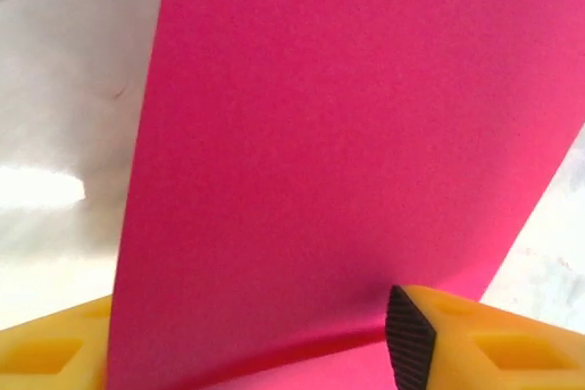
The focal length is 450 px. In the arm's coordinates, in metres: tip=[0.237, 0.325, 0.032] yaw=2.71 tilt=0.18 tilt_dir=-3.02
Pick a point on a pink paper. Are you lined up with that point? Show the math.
Pink paper: pixel (390, 47)
Where the gripper would land: (276, 308)
Error right in the image ≈ 0.023 m
Error up in the image ≈ 0.053 m
Image right, in the arm's axes = (cos(yaw), sin(yaw)) = (cos(2.71), sin(2.71)) = (-0.908, 0.418)
Image up, in the arm's axes = (-sin(yaw), cos(yaw)) = (-0.418, -0.908)
Move = error right × image right + error up × image up = 0.023 × (-0.908, 0.418) + 0.053 × (-0.418, -0.908) = (-0.043, -0.039) m
New position = tip + move = (0.237, 0.325) + (-0.043, -0.039) = (0.194, 0.286) m
Distance to move = √((-0.043)² + (-0.039)²) = 0.058 m
Lined up (within 0.02 m)? 0.058 ≥ 0.02, so no
